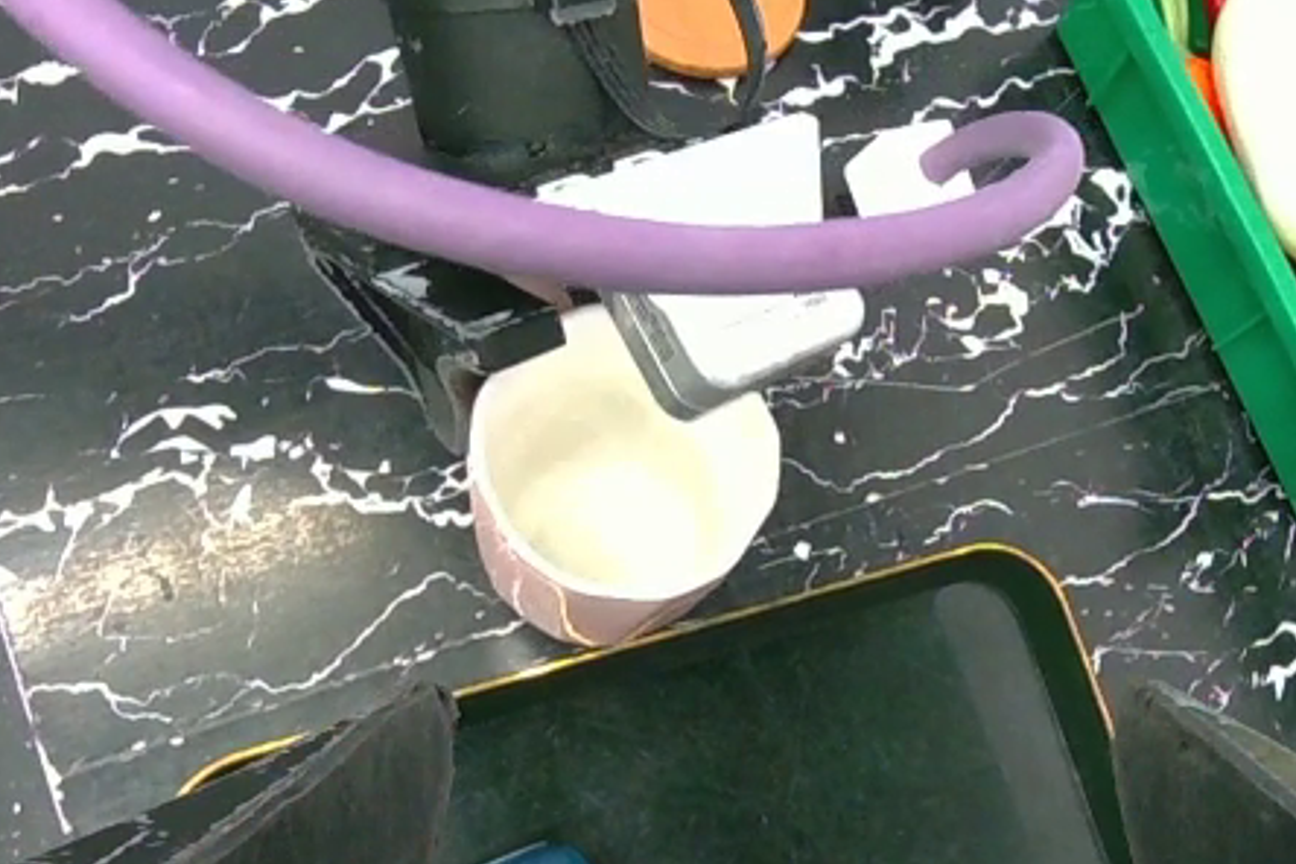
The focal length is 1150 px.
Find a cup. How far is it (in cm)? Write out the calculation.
Position in the image: (617, 509)
Opposite edges: (471, 414), (737, 561)
Span in the image = √((737 - 471)² + (561 - 414)²) = 304 px
Actual span ≈ 8.0 cm
Depth = focal length × actual span / span in the image = 1150 × 8.0 / 304 = 30.3 cm
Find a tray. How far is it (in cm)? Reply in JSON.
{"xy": [842, 789], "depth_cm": 41.0}
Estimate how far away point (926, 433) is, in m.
0.457
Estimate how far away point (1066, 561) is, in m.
0.459
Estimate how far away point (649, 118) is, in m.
0.268
